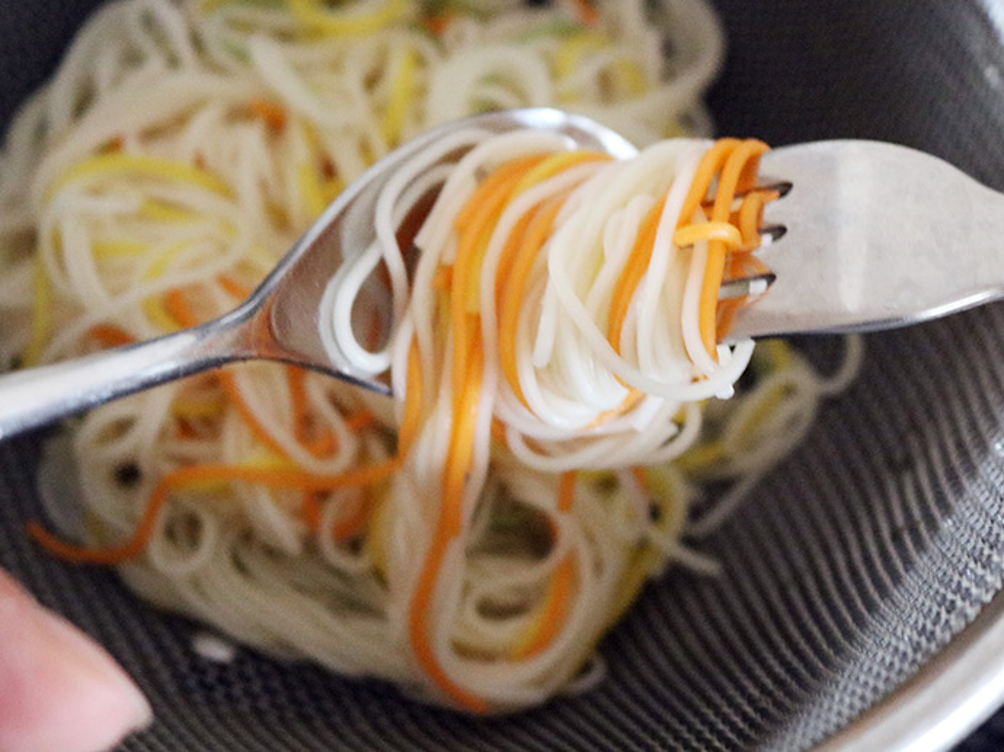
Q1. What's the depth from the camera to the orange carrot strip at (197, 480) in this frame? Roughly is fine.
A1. About 29 centimetres from the camera.

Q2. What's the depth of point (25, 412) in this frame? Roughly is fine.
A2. About 22 centimetres from the camera.

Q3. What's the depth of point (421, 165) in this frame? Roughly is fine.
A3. About 27 centimetres from the camera.

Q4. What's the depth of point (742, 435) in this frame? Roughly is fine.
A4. About 33 centimetres from the camera.

